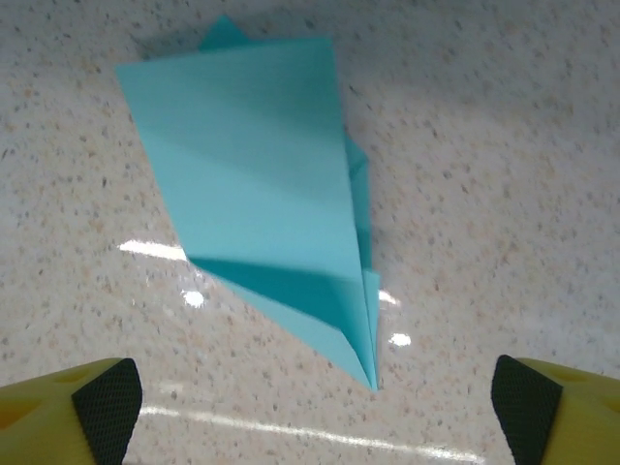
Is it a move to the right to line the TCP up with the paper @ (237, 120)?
no

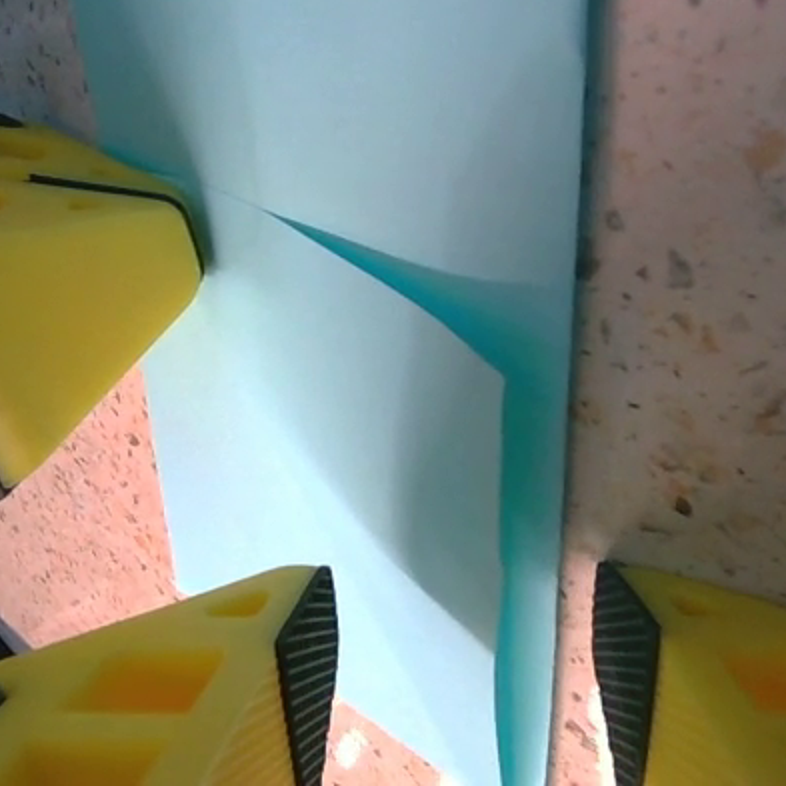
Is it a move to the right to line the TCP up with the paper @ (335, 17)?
no

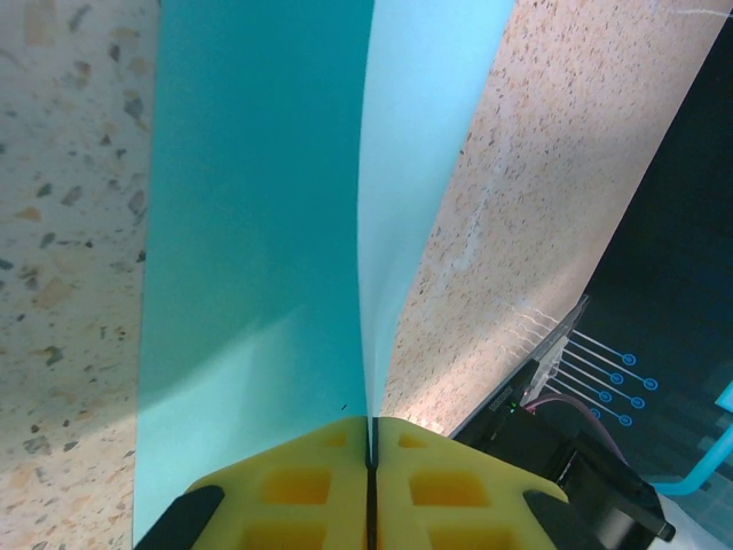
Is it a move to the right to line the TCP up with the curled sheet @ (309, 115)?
no

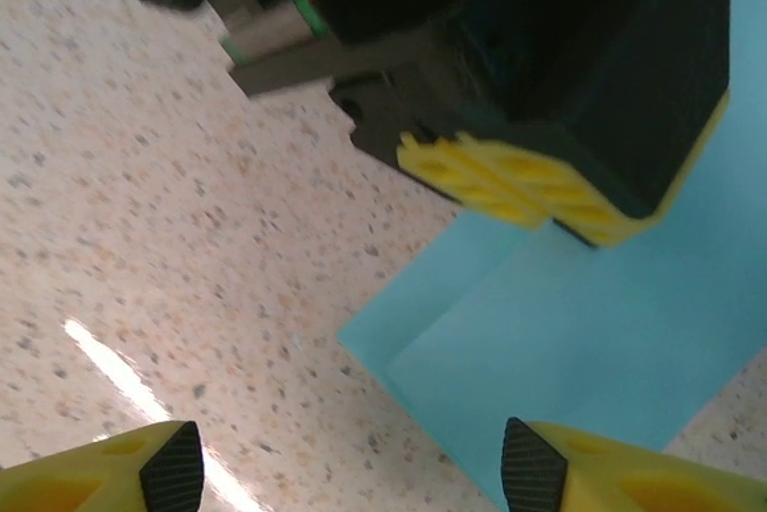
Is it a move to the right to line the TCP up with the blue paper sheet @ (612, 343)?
yes

